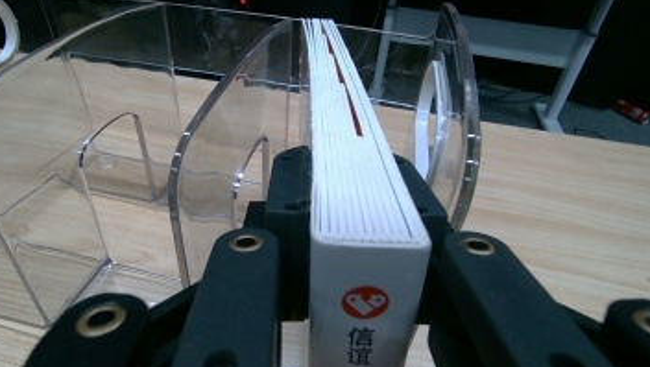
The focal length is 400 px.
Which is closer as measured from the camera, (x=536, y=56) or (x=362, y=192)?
(x=362, y=192)

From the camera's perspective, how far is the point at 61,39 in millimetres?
160

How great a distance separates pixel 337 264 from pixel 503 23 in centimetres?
170.3

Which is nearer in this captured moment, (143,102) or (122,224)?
(143,102)

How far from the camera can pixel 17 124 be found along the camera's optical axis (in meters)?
0.15

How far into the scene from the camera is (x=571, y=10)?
150.3 cm

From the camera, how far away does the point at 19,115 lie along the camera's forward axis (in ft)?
0.48

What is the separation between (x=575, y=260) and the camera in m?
0.27

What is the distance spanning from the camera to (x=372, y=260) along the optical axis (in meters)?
0.07

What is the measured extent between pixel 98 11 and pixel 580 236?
0.34 meters

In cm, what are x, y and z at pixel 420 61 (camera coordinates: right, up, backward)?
(4.9, 6.3, -20.7)

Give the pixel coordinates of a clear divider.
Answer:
(229, 133)

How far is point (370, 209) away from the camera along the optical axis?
7.4 centimetres

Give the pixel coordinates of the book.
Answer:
(349, 133)

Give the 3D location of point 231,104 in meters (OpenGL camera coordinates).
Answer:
(-0.035, 0.030, -0.149)

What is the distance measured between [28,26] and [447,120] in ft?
0.82

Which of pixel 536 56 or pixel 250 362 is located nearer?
pixel 250 362

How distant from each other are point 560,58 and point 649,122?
62.4 cm

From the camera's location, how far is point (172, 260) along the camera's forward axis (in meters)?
0.24
